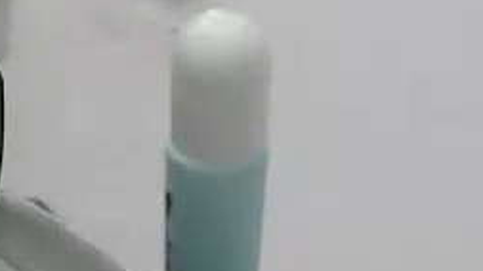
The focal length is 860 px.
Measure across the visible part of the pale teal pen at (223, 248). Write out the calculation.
True size ≈ 1.2 cm
Edges: (169, 245), (258, 250)
Size in pixels = √((258 - 169)² + (250 - 245)²) = 89 px
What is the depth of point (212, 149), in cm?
10.9
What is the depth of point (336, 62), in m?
0.50
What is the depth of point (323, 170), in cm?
49.9
